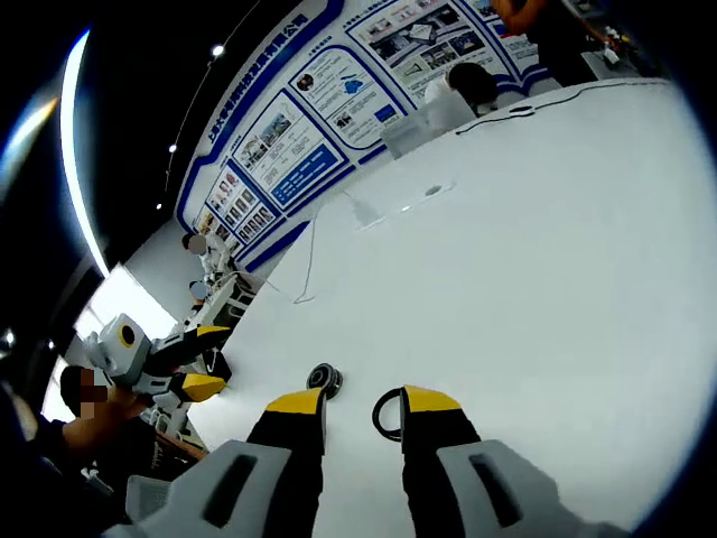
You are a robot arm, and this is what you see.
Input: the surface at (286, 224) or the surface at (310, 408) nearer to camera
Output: the surface at (310, 408)
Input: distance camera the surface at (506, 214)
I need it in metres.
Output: 0.27 m
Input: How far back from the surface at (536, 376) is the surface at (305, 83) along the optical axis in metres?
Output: 1.49 m
